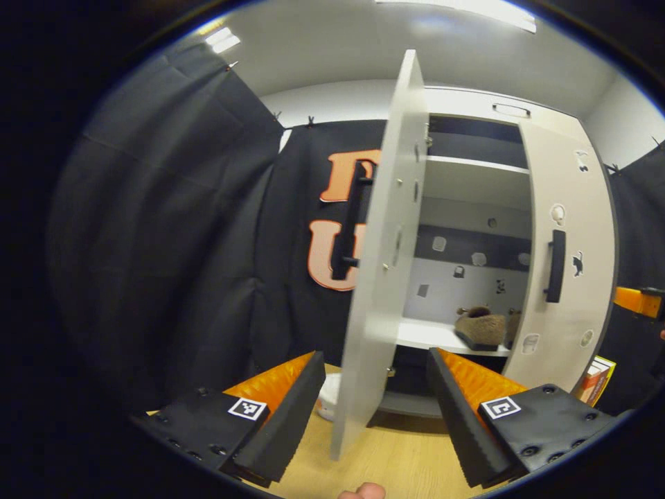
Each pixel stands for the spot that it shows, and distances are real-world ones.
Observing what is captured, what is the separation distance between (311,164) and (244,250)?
602mm

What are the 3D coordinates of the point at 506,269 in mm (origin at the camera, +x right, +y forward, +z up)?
(559, 554, -73)

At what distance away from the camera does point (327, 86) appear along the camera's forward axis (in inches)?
47.67

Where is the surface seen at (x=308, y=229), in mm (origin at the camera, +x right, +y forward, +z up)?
(-115, 1044, 109)

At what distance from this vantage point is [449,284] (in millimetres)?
640

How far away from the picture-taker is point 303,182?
110.1cm

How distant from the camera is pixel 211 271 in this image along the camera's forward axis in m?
0.82

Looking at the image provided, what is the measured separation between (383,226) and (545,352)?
45.6 cm

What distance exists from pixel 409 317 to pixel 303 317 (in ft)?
1.76

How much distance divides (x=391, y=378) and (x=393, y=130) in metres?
0.72

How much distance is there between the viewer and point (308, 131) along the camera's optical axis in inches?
46.55

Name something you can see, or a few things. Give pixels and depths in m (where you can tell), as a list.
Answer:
- table (397, 464)
- shoe (481, 327): 0.343 m

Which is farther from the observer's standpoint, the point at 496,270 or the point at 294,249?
the point at 294,249

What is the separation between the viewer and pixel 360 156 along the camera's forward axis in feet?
3.30

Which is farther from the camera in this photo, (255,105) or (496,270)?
(255,105)

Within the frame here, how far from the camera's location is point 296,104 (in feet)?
4.18

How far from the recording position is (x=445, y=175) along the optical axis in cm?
52.1

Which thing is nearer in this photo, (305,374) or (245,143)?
(305,374)
